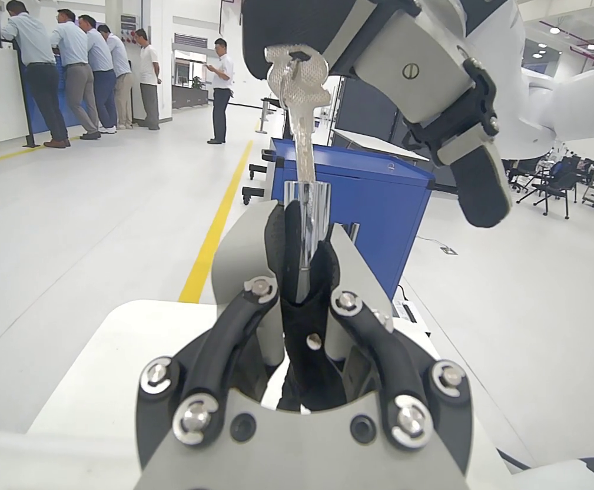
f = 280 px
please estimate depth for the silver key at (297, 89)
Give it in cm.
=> 12.0 centimeters, roughly.
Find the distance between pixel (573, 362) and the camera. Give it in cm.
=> Somewhere near 147.2 centimeters.
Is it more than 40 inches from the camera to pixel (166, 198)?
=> yes
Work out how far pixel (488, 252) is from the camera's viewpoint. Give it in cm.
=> It's roughly 262.3 centimeters from the lens.
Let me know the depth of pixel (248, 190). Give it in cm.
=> 260.7 centimeters, roughly.
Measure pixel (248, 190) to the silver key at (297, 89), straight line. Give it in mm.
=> Close to 2565 millimeters.
